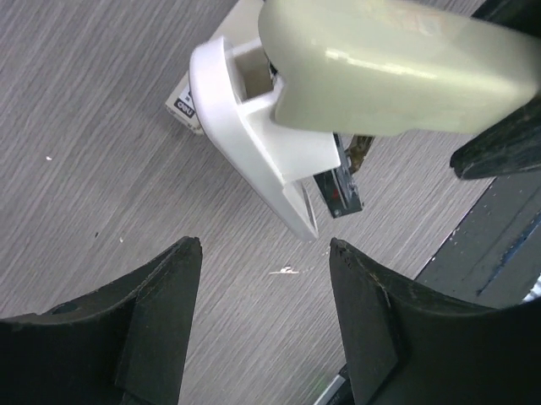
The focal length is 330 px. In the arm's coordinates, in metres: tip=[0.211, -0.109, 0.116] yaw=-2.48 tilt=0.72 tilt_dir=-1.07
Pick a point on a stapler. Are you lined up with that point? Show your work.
Stapler: at (335, 72)
Going straight down, the gripper lands at: (246, 205)
Offset right in the picture ~ 0.005 m
Offset up in the picture ~ 0.057 m
Picture right, in the arm's axes = (cos(yaw), sin(yaw)) = (cos(-2.48), sin(-2.48)) = (-0.789, -0.614)
Picture up, in the arm's axes = (-sin(yaw), cos(yaw)) = (0.614, -0.789)
Move = offset right * picture right + offset up * picture up = 0.005 * (-0.789, -0.614) + 0.057 * (0.614, -0.789) = (0.031, -0.048) m
Target = tip + move = (0.211, -0.109) + (0.031, -0.048) = (0.242, -0.157) m
Length of the move = sqrt(0.031**2 + (-0.048)**2) = 0.057 m
Lined up (within 0.02 m)? 0.057 >= 0.02, so no
